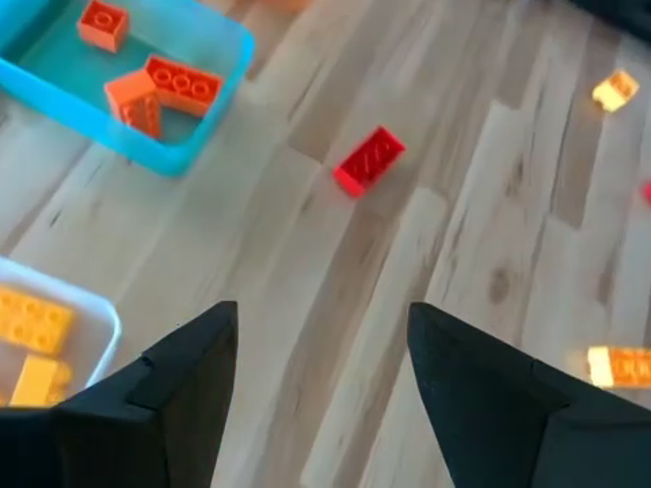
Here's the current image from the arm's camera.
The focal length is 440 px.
Operator: To drag the red block at (358,174) away from the orange brick at (189,87), should I pull it leftward in the picture?
(A) yes (B) no
Robot: (B) no
Operator: Suppose the image were accidentally flipped left-to-right. On which side of centre would the orange brick at (189,87) then be, right or left?
(A) left (B) right
Robot: (B) right
